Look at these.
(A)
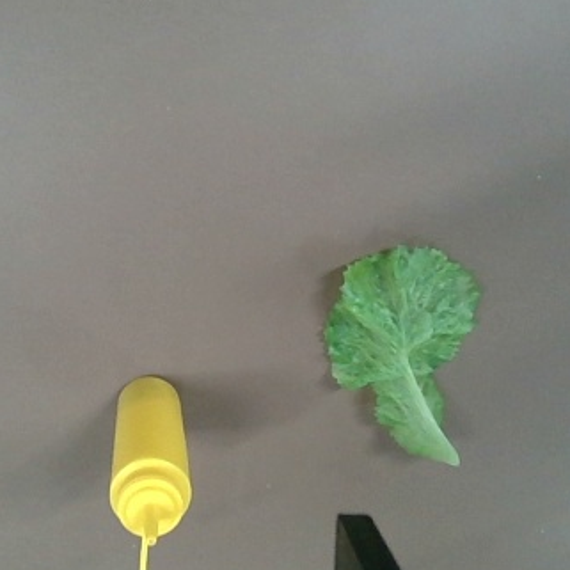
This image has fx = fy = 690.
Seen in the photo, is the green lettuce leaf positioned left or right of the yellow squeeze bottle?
right
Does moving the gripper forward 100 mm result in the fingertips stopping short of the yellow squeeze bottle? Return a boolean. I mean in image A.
True
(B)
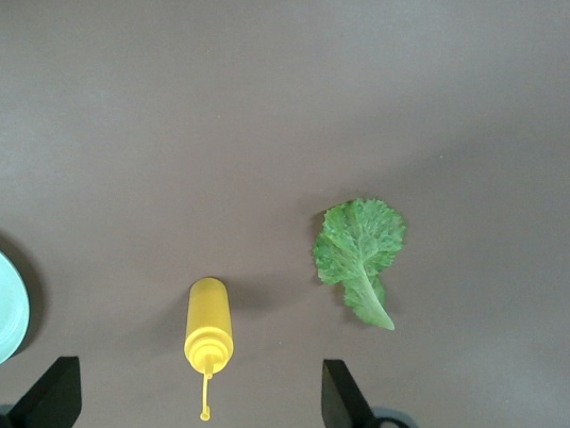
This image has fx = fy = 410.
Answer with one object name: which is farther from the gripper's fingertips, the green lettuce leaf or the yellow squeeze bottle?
green lettuce leaf
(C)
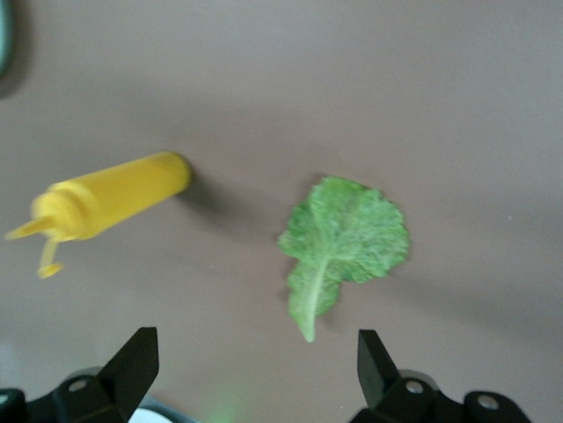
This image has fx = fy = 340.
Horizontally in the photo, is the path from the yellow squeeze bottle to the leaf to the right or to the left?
right
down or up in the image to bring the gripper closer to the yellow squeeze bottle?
up
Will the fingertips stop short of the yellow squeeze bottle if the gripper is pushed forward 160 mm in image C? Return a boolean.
False
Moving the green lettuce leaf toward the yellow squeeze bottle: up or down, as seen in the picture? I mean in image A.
down
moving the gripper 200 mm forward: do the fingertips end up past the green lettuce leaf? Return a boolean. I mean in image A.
False
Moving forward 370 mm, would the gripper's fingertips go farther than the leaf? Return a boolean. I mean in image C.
True
